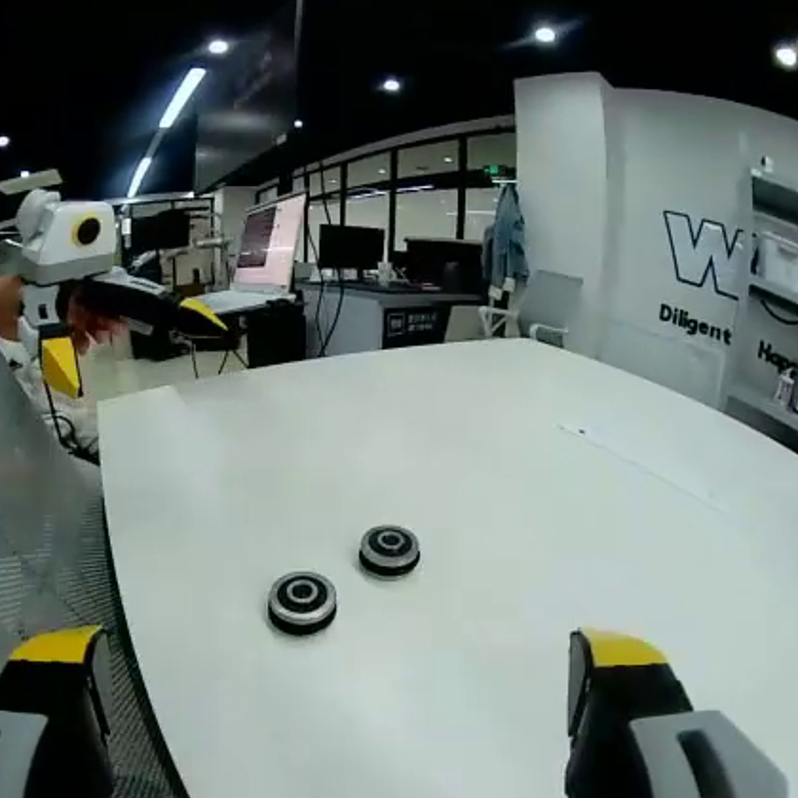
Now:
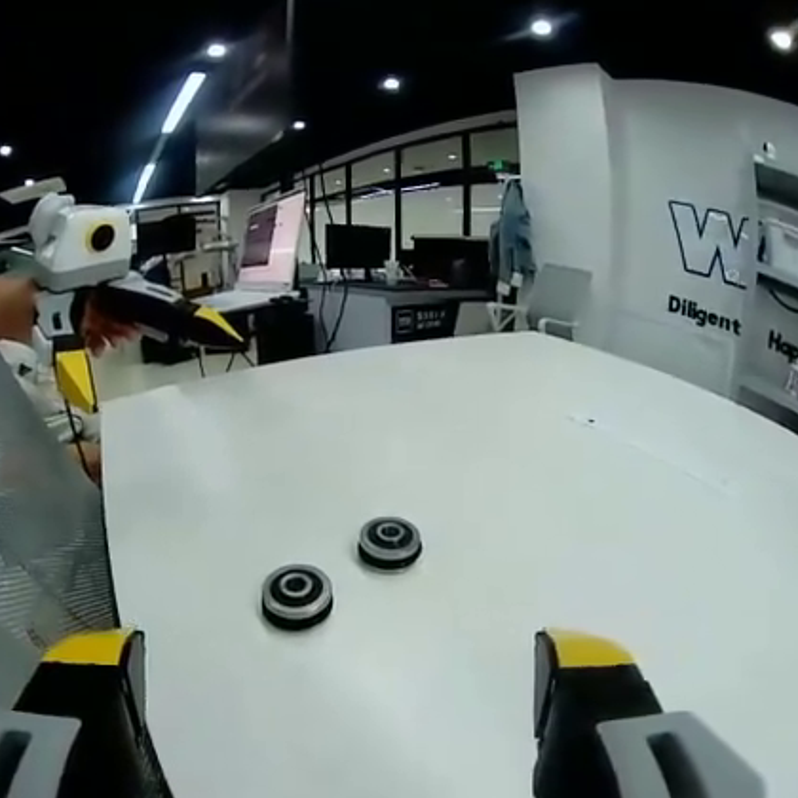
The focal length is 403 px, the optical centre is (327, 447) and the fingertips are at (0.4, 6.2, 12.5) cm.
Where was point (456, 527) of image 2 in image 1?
[453, 536]
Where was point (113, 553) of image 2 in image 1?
[115, 554]
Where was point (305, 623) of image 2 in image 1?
[310, 629]
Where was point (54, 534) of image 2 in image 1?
[49, 532]
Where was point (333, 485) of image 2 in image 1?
[332, 492]
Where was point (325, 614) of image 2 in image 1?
[330, 620]
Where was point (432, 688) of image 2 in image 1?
[433, 692]
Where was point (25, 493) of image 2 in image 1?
[23, 490]
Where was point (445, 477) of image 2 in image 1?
[441, 485]
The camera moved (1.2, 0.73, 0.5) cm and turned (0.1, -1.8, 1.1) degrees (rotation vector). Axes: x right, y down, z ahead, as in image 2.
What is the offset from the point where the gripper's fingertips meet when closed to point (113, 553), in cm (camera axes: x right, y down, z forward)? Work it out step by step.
Match in image 1: (115, 554)
Lens distortion: too large to triangulate
Depth by eye ≈ 27.7 cm
Right of the camera ≈ -16.9 cm
Down from the camera ≈ 8.4 cm
From the fingertips = (right, down, depth) - fingertips = (-16.9, 8.4, 27.7) - (0.4, 6.2, 12.5) = (-17.3, 2.2, 15.2) cm
Between the fingers? no
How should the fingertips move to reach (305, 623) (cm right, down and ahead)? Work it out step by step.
Match in image 1: (310, 629)
Lens distortion: too large to triangulate
Depth by eye ≈ 21.2 cm
Right of the camera ≈ -1.3 cm
Down from the camera ≈ 10.0 cm
From the fingertips = (right, down, depth) - fingertips = (-1.3, 10.0, 21.2) - (0.4, 6.2, 12.5) = (-1.7, 3.8, 8.7) cm
Between the fingers? no
